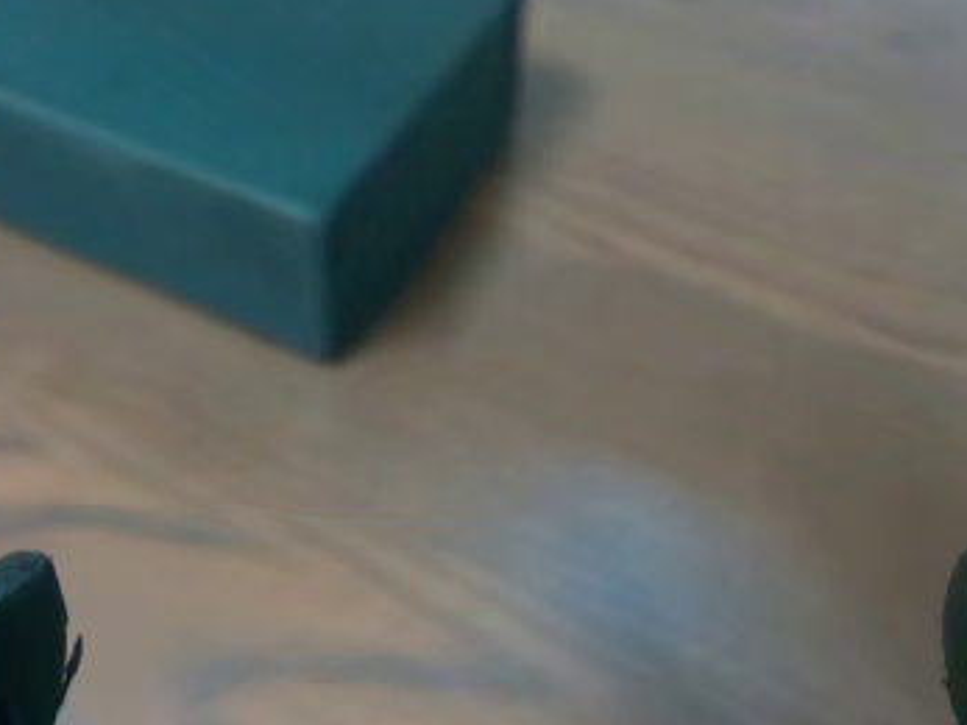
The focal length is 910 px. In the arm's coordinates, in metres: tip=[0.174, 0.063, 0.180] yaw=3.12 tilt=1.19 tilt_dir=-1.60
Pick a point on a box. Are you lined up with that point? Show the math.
Box: pixel (204, 96)
Spot straight below the gripper: below the picture
Error right in the picture ≈ -0.103 m
Error up in the picture ≈ 0.237 m
Picture right, in the arm's axes = (cos(yaw), sin(yaw)) = (cos(3.12), sin(3.12)) = (-1.000, 0.022)
Picture up, in the arm's axes = (-sin(yaw), cos(yaw)) = (-0.022, -1.000)
Move = error right · picture right + error up · picture up = -0.103 · (-1.000, 0.022) + 0.237 · (-0.022, -1.000) = (0.098, -0.239) m
Target = tip + move = (0.174, 0.063) + (0.098, -0.239) = (0.272, -0.176) m
Length of the move = √(0.098² + (-0.239)²) = 0.258 m
Lined up (within 0.02 m)? 0.258 ≥ 0.02, so no
